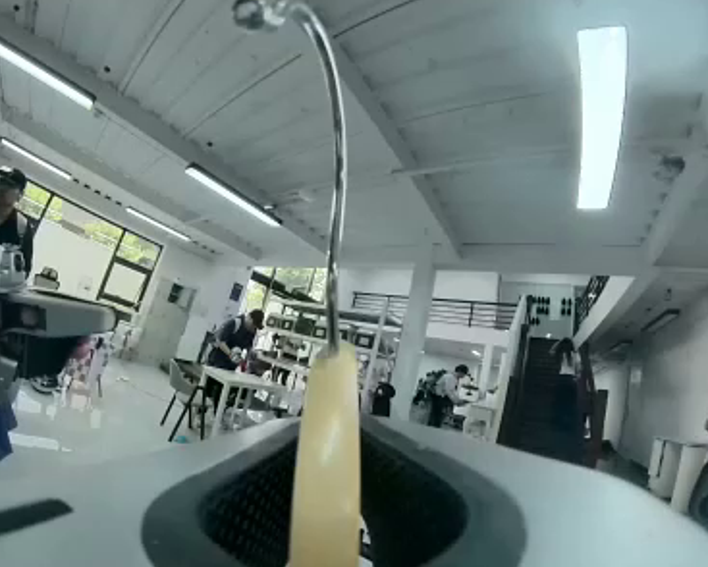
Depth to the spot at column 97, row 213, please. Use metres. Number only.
4.55
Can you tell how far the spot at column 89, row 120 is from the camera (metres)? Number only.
2.26
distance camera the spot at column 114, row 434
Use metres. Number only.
2.09
